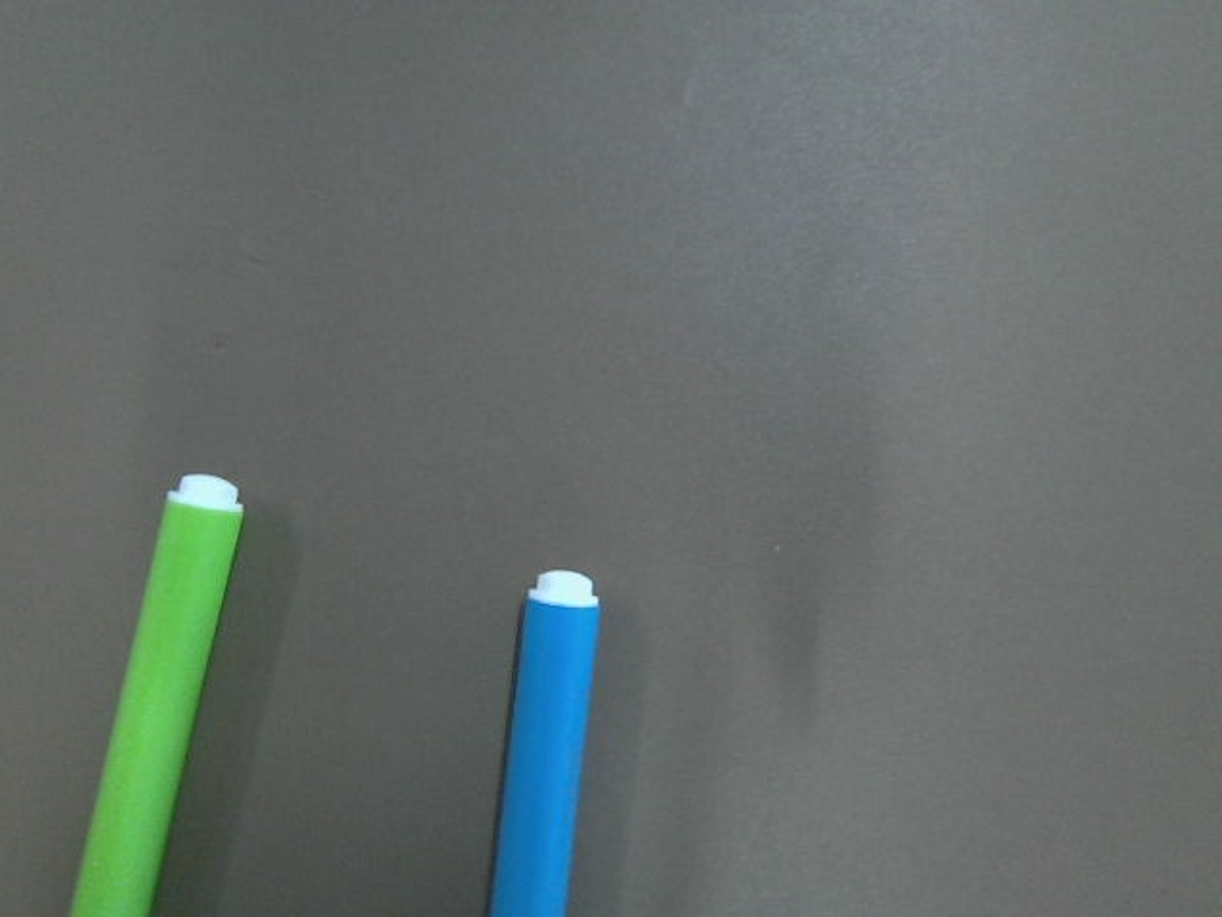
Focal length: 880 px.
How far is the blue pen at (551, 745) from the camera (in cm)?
17.6
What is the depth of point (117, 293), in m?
0.185
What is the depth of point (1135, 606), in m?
0.187
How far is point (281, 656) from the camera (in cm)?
18.2
